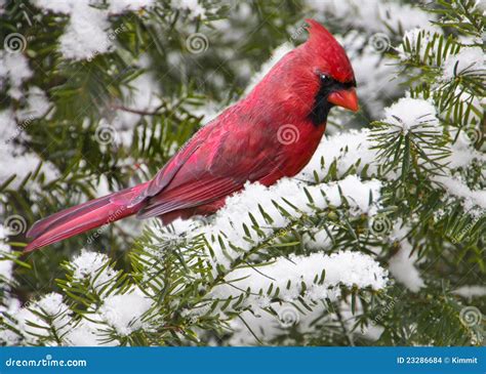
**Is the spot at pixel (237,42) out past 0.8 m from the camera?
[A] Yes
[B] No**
[B] No

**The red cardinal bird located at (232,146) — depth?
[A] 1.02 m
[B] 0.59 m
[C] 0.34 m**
[B] 0.59 m

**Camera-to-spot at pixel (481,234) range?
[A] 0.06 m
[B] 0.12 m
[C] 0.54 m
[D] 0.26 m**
[C] 0.54 m

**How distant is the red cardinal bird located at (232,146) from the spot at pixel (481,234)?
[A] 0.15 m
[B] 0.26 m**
[A] 0.15 m

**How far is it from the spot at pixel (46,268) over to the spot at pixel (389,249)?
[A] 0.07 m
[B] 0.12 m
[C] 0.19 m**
[C] 0.19 m

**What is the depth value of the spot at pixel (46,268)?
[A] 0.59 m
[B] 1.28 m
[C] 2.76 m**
[A] 0.59 m

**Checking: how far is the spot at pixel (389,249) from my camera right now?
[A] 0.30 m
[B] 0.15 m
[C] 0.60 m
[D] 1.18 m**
[C] 0.60 m

